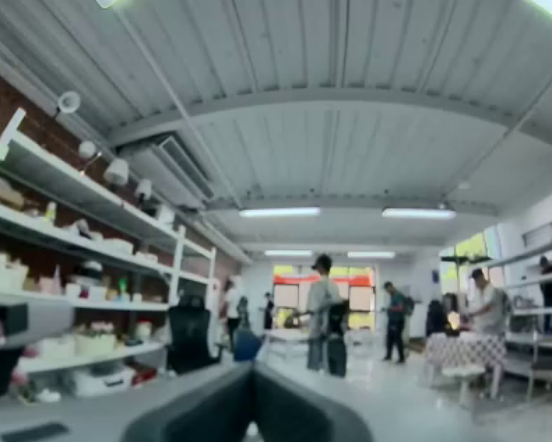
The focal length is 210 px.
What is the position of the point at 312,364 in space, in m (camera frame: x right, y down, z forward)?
(0.391, 1.387, 1.755)

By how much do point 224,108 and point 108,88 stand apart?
3.829ft

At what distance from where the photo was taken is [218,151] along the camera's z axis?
254.4 cm

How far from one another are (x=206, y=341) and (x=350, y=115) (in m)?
2.815

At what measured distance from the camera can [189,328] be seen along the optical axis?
1954 millimetres

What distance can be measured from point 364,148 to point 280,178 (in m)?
1.192

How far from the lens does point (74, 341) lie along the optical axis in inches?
33.26

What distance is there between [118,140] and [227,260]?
4.316 metres

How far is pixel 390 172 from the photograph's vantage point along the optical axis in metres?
2.746

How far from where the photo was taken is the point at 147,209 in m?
2.142

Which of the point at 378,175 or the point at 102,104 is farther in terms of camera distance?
the point at 378,175

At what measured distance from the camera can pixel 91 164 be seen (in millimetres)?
1740

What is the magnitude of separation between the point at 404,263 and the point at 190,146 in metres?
6.744

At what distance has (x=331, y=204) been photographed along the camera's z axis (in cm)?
336.7

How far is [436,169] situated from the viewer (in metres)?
2.536

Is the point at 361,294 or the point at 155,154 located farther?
the point at 361,294

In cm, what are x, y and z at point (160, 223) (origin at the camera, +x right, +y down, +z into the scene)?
(-118.8, -0.9, 197.5)

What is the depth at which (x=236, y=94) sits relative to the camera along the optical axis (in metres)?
1.804

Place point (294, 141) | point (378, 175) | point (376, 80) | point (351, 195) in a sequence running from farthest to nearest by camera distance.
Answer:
point (351, 195)
point (378, 175)
point (294, 141)
point (376, 80)

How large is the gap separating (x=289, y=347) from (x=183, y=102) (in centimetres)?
270.1

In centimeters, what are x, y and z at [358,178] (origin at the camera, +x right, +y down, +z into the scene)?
(116.3, -61.9, 294.1)

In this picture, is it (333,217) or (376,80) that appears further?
(333,217)

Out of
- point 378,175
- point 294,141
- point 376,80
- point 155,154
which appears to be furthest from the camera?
point 378,175
